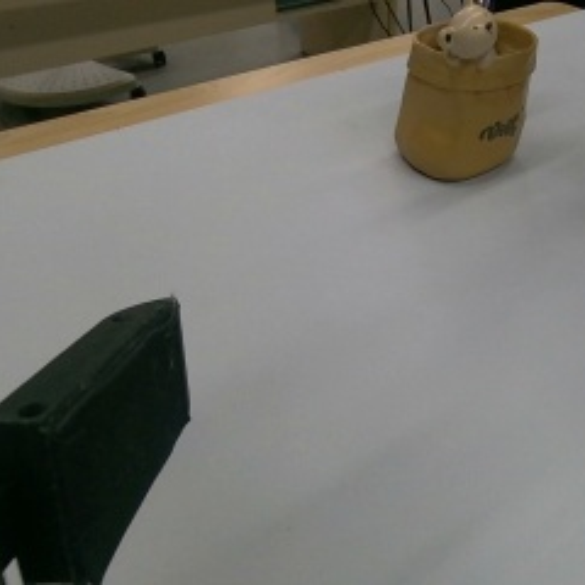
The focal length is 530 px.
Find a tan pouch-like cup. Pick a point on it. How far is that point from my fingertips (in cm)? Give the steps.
Where the fingertips would meet: at (404, 327), depth ≈ 11.4 cm
Tan pouch-like cup: at (464, 101), depth ≈ 30.7 cm
Forward = object depth − fingertip depth = 30.7 − 11.4 = 19.3 cm
Right of the fingertips ≈ 5.1 cm
Down from the fingertips ≈ -11.9 cm
Distance = √(forward² + right² + down²) = √(19.3² + 5.1² + (-11.9)²) = 23.2 cm
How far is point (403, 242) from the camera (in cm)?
29.9
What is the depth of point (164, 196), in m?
0.34
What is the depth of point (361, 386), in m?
0.23
